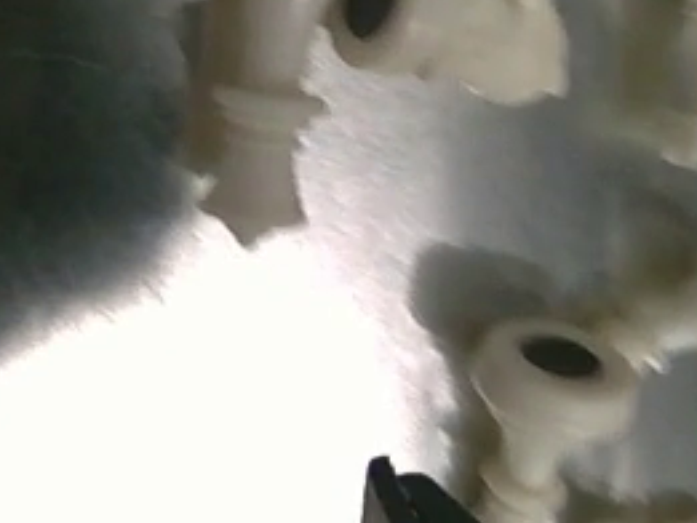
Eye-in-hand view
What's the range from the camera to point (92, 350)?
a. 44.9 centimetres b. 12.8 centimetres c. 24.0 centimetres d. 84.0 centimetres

b

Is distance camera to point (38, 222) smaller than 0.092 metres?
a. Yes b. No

b

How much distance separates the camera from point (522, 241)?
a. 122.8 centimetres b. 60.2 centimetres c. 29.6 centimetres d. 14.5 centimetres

d

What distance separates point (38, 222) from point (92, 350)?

1.8 centimetres

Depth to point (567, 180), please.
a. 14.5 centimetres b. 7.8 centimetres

a

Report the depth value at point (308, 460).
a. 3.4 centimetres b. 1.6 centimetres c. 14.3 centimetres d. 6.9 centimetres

c

